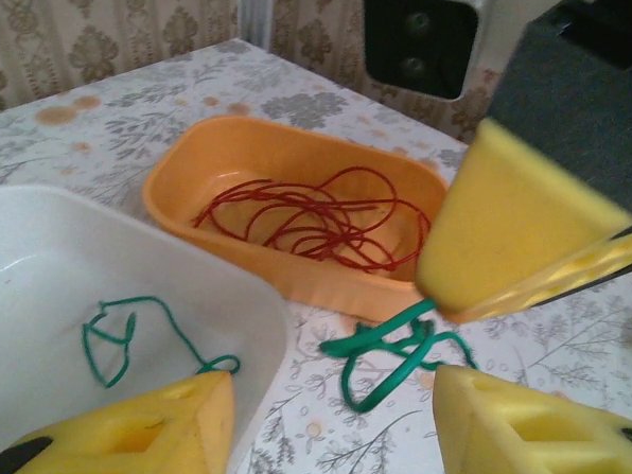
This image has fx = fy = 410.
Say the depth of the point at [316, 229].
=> Approximately 0.390 m.
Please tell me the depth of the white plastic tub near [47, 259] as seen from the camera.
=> 0.319 m or so.
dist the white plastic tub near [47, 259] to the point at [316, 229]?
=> I'd say 0.220 m.
